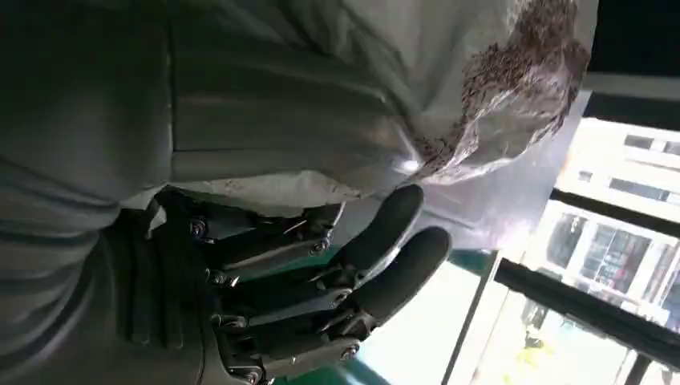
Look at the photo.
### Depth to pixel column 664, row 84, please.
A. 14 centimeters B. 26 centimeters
B

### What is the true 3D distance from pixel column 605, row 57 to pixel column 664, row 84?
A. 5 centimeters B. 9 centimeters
A

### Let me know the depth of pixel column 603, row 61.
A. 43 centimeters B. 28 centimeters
B

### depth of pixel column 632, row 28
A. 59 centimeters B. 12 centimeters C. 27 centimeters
C

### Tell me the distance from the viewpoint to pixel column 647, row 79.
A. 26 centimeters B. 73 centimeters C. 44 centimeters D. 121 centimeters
A

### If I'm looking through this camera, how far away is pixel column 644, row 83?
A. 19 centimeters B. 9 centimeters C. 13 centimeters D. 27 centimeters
D

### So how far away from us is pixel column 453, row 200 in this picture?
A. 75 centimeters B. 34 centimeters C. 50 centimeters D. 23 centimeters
B

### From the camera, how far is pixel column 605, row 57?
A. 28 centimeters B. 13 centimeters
A

